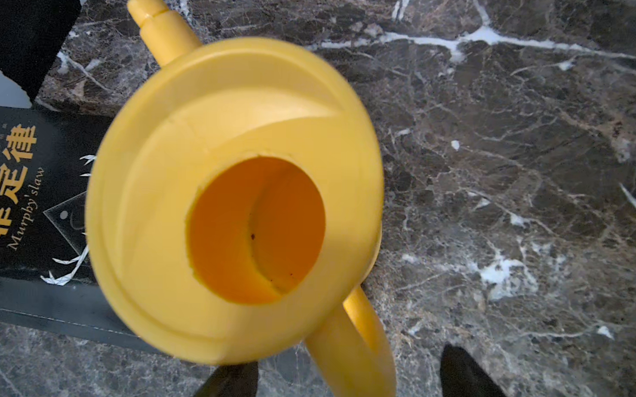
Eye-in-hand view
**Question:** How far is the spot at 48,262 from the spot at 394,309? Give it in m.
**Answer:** about 0.240 m

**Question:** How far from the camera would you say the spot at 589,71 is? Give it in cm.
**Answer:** about 18.1 cm

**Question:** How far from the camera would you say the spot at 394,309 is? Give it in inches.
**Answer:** about 7.1 in

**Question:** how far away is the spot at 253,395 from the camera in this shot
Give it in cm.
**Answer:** about 9.2 cm

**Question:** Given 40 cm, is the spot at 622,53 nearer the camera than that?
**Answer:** yes

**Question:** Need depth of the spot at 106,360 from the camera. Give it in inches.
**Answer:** about 8.6 in

